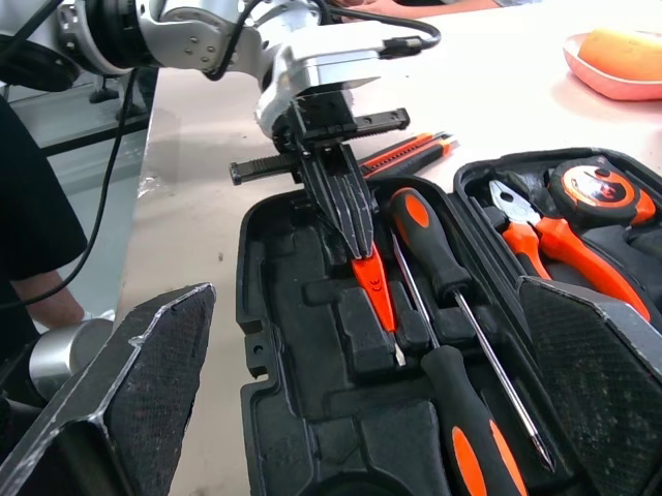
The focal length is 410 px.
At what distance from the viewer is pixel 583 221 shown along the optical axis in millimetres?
246

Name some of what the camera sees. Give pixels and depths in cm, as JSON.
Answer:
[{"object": "utility knife", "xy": [398, 153], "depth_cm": 33.5}]

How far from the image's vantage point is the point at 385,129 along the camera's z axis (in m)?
0.265

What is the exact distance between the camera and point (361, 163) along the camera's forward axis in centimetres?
32.0

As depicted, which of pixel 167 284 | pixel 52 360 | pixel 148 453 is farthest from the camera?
pixel 52 360

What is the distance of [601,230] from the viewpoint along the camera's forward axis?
0.775 ft

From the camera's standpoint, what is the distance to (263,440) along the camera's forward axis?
0.174 metres

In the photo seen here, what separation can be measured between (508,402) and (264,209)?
18.0cm

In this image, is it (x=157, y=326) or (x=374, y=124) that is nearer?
(x=157, y=326)

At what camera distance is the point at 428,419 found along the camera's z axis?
17.5 cm

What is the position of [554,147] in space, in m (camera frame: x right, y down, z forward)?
(0.195, -0.085, 0.343)

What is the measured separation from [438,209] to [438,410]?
0.131m

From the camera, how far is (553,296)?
0.274ft

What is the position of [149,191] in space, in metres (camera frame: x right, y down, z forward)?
(-0.149, -0.048, 0.346)

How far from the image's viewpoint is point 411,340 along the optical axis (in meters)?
0.201

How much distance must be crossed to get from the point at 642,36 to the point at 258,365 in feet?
1.579

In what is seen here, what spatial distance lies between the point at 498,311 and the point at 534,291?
0.413ft

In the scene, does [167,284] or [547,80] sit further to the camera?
[547,80]
